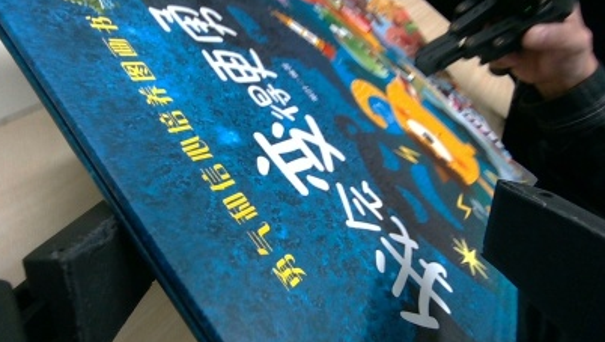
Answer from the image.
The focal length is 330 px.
> Would the spot at pixel (60, 178) be farther from the viewpoint than the spot at pixel (516, 2)?
Nope.
> Would the spot at pixel (175, 282) be farther from the viewpoint than the spot at pixel (560, 95)?
Nope.
> Would the spot at pixel (581, 79) be farther from the viewpoint than the spot at pixel (45, 174)?
Yep.
